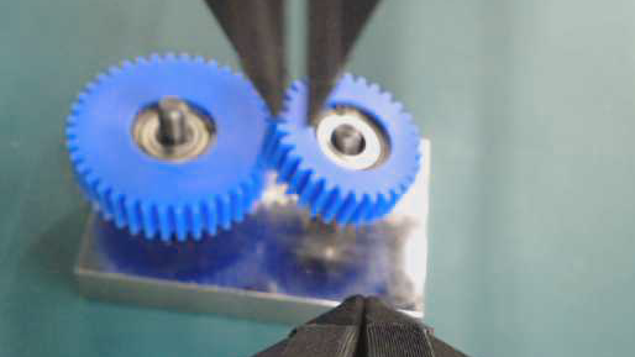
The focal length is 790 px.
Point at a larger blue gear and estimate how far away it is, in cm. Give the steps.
Location: (161, 199)
Endpoints: (68, 147), (261, 147)
Apparent span = 261 − 68 = 193 px
Actual span ≈ 7.2 cm
Depth = focal length × actual span / apparent span = 790 × 7.2 / 193 = 29.5 cm
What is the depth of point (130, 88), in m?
0.315
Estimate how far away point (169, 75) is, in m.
0.323
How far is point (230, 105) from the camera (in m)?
0.319
